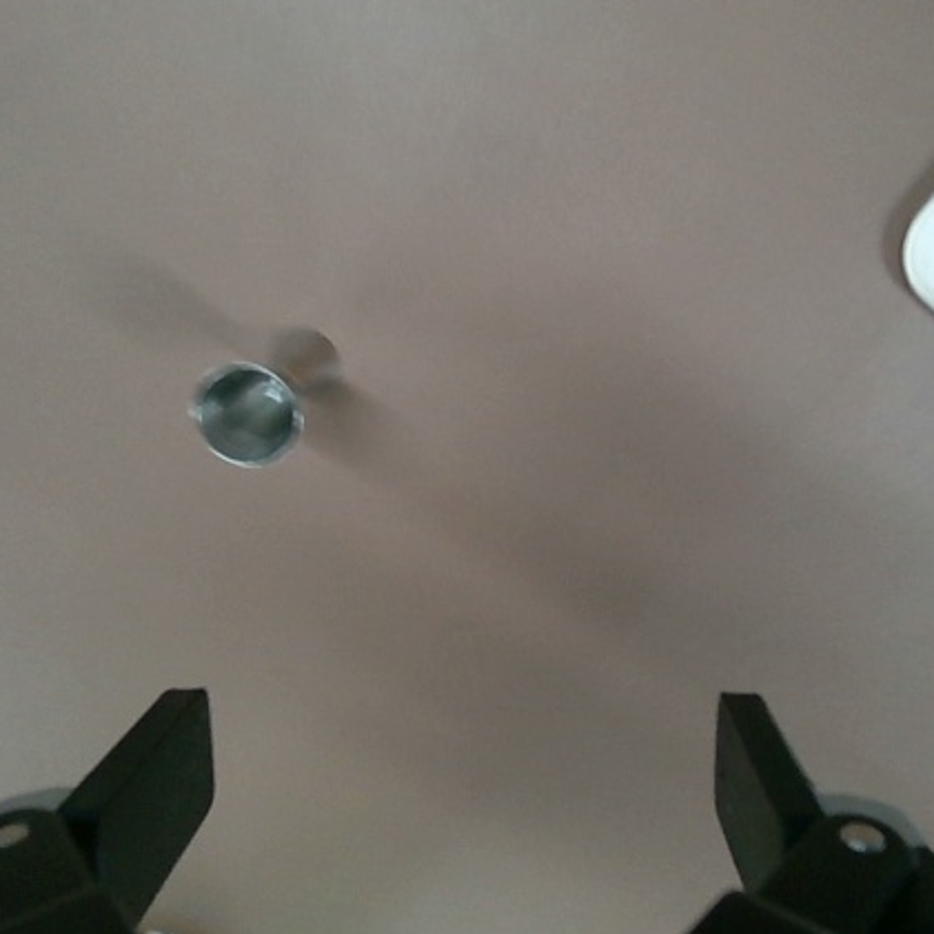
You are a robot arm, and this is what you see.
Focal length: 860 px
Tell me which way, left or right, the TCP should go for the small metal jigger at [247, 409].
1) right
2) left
2
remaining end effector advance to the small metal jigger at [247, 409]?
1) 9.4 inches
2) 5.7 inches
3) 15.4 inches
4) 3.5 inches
1
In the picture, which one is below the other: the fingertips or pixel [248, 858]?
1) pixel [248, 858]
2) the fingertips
1
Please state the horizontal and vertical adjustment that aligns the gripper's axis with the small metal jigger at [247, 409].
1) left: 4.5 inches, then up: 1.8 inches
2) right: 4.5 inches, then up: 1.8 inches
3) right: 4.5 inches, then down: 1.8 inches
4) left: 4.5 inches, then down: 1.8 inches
1
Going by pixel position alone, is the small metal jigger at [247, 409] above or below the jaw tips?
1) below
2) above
2
